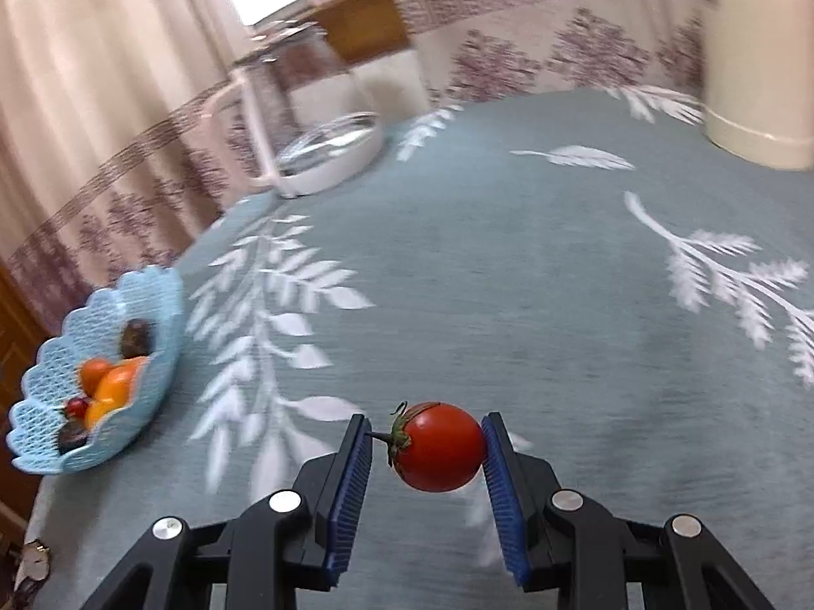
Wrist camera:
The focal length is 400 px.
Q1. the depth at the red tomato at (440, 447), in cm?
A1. 10.6

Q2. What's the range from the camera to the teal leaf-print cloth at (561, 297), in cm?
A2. 20.7

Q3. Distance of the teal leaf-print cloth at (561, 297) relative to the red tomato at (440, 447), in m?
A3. 0.131

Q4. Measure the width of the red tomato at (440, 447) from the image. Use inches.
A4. 1.1

